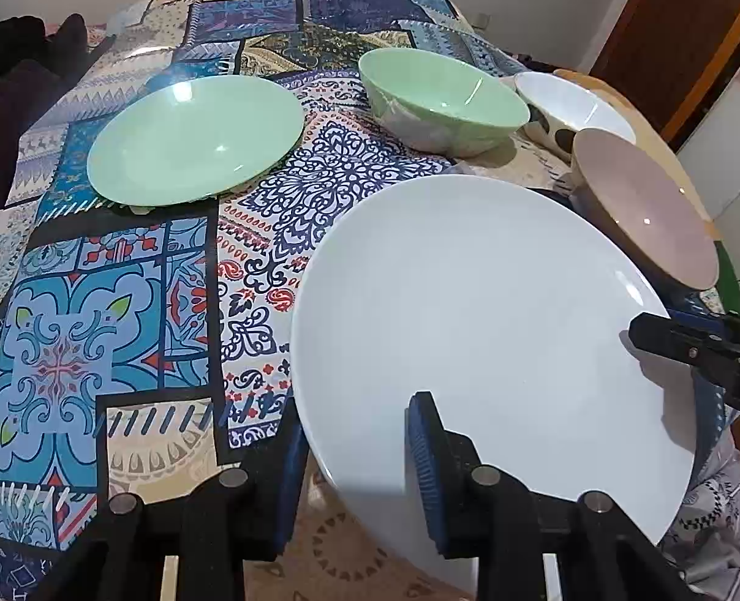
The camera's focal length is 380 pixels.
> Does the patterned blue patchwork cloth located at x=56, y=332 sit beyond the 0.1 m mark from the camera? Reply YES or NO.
YES
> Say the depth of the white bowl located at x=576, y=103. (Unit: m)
0.350 m
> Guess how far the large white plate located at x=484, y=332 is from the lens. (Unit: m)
0.156 m
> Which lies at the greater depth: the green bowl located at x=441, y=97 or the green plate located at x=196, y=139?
The green bowl
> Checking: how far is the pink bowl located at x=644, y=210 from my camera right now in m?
0.264 m
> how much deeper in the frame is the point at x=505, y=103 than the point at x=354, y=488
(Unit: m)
0.189 m
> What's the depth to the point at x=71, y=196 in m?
0.220 m
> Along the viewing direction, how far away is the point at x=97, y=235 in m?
0.204 m
